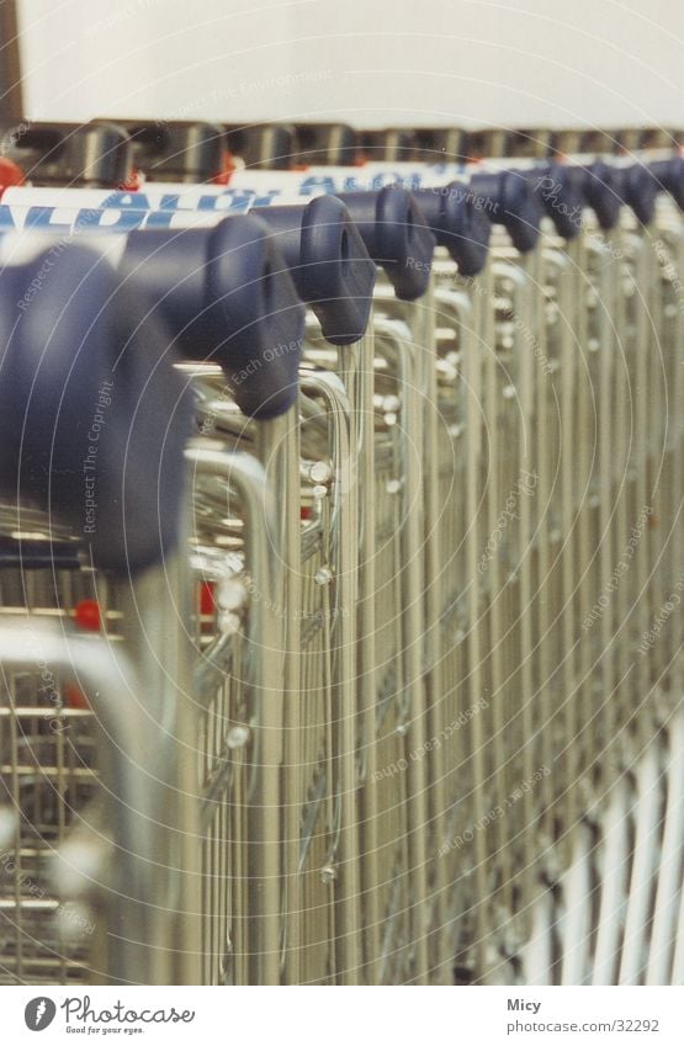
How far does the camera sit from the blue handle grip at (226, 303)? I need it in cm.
94.1 centimetres.

